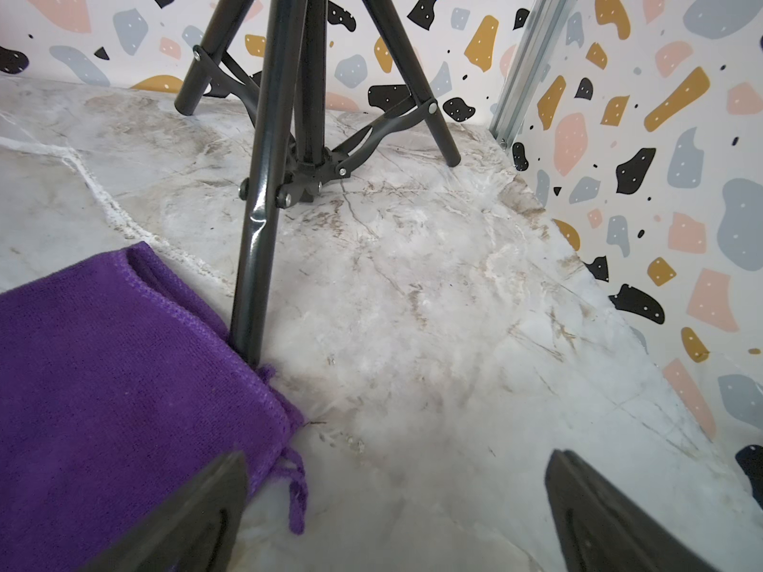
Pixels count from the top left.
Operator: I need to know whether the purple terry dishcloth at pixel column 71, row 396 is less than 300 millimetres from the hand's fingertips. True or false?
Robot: true
